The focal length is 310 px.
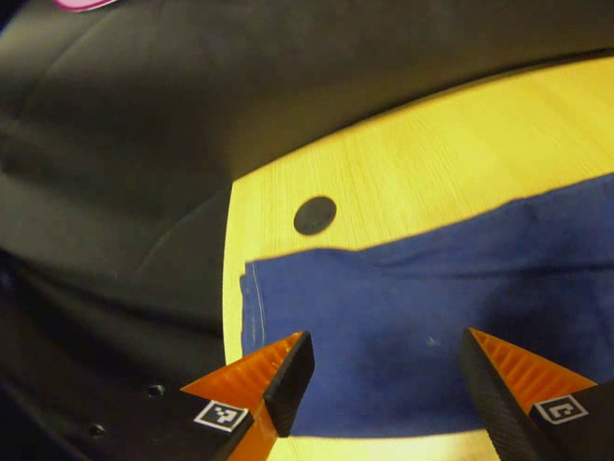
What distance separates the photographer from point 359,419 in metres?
0.187

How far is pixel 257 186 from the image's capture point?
39.0cm

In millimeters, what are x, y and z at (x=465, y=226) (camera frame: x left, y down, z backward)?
(-130, -3, -222)

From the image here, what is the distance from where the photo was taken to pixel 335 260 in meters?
0.273

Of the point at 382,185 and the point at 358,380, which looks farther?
the point at 382,185

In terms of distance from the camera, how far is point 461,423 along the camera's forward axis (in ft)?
0.493

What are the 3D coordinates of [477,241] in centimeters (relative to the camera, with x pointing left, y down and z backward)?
(-13.5, 1.1, -21.1)

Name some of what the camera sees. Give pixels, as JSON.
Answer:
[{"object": "cuffs", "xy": [255, 297]}]

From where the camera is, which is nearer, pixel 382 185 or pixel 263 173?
pixel 382 185

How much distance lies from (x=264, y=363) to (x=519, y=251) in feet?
0.659

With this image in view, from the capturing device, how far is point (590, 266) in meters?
0.147

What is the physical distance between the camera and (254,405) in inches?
3.37

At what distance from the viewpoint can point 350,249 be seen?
27.2cm

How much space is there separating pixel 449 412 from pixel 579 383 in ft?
0.439

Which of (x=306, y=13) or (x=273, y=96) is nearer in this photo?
(x=306, y=13)

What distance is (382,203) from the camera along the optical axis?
0.278m

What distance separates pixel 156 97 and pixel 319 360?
0.321 m

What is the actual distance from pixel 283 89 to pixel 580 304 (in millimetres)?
342
